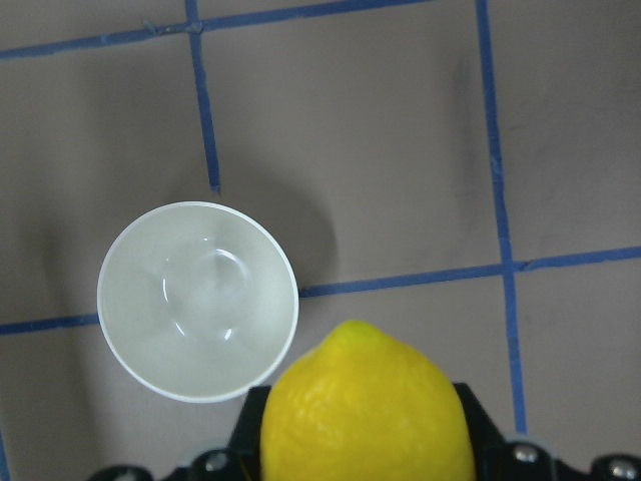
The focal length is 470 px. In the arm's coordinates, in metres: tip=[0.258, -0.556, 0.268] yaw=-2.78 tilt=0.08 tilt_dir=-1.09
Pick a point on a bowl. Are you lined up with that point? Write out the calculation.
Bowl: pixel (198, 291)
Spot straight below the gripper: (340, 294)
Gap right in the image ≈ -0.124 m
Gap up in the image ≈ 0.007 m
Image right, in the arm's axes = (cos(yaw), sin(yaw)) = (cos(-2.78), sin(-2.78)) = (-0.935, -0.354)
Image up, in the arm's axes = (-sin(yaw), cos(yaw)) = (0.354, -0.935)
Move = gap right × image right + gap up × image up = -0.124 × (-0.935, -0.354) + 0.007 × (0.354, -0.935) = (0.118, 0.037) m
Target = tip + move = (0.258, -0.556) + (0.118, 0.037) = (0.376, -0.519) m
Length of the move = √(0.118² + 0.037²) = 0.124 m
Lined up (within 0.02 m)? 0.124 ≥ 0.02, so no
